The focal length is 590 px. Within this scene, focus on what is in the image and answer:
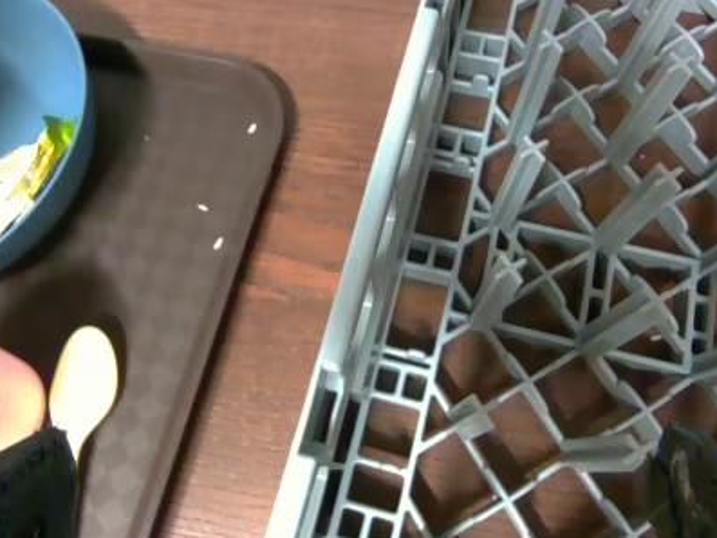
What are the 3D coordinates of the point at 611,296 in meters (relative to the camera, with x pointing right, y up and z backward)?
(0.126, -0.014, -0.292)

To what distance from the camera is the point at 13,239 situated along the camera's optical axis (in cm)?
28.9

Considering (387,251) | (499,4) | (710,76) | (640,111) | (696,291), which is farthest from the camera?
(499,4)

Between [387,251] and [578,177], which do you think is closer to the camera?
[387,251]

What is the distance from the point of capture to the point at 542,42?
0.247 metres

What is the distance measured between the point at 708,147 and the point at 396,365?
8.36 inches

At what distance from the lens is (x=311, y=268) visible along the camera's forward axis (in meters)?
0.321

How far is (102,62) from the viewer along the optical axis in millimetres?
368

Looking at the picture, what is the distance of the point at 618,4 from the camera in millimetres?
354

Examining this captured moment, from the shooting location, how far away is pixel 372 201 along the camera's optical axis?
0.726 feet

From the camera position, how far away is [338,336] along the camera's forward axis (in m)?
0.204

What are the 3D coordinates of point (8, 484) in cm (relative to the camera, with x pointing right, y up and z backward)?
(-4.5, -2.8, -7.4)

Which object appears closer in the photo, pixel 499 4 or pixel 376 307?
pixel 376 307

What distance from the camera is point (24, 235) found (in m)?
0.294

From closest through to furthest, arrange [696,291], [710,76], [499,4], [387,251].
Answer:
[387,251]
[696,291]
[710,76]
[499,4]

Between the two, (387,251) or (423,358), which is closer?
(387,251)

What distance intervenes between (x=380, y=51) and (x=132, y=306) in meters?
0.213

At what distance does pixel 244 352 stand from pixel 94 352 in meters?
0.075

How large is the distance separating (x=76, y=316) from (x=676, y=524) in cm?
30.5

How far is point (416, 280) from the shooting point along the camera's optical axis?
0.311m

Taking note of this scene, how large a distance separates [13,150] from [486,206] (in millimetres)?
261

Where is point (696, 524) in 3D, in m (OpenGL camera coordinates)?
(0.047, -0.035, -0.081)

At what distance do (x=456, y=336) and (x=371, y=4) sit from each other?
22.5 centimetres
